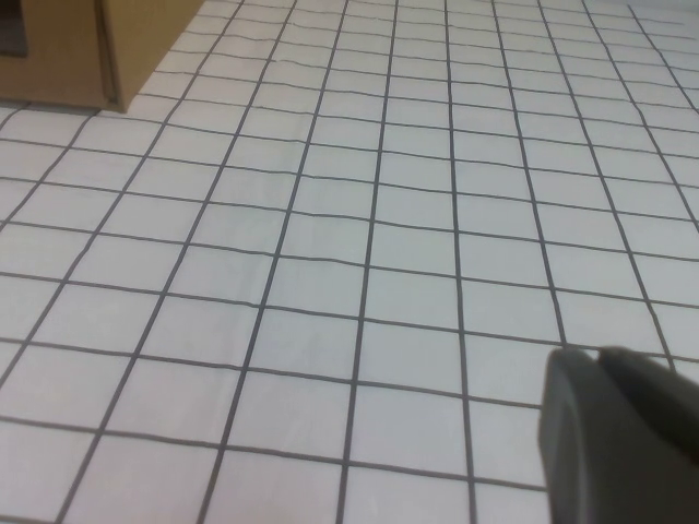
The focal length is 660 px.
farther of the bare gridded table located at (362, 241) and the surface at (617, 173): The surface at (617, 173)
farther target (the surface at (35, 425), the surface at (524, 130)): The surface at (524, 130)
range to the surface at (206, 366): 11 inches
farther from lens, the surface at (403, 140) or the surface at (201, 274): The surface at (403, 140)
